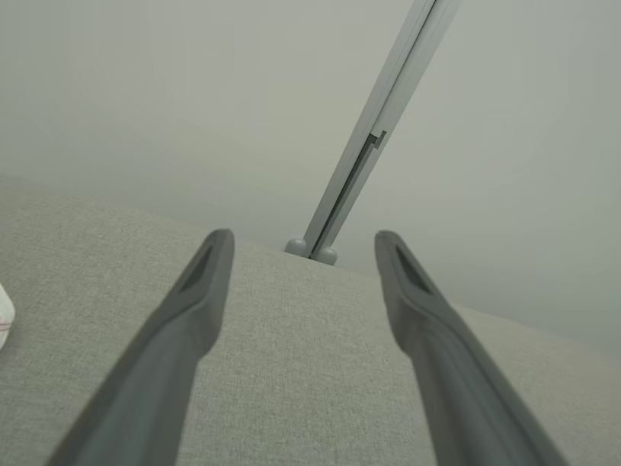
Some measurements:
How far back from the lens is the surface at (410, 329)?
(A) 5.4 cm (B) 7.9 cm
(B) 7.9 cm
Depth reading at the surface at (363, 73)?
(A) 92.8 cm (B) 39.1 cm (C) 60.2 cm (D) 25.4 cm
(C) 60.2 cm
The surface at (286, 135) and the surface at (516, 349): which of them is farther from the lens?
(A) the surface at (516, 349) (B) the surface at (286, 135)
(B) the surface at (286, 135)
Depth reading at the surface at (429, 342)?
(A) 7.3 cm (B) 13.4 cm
(A) 7.3 cm
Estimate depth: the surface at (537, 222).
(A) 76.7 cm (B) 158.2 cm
(A) 76.7 cm
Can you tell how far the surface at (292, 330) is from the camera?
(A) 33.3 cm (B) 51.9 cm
(A) 33.3 cm
